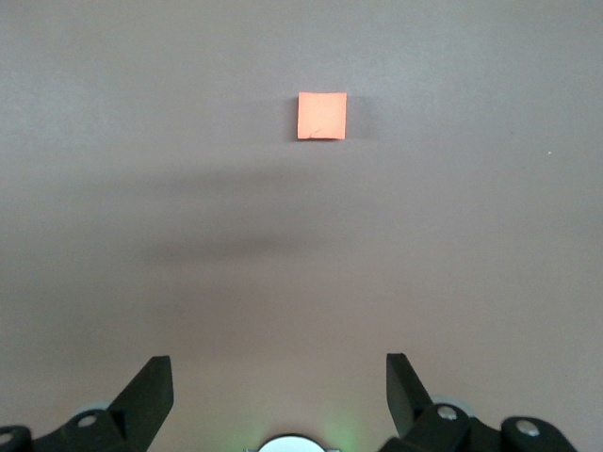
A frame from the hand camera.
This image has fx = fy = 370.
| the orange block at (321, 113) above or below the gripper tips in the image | Above. |
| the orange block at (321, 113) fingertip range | 16.1 inches. |
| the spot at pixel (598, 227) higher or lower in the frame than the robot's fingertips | Higher. |
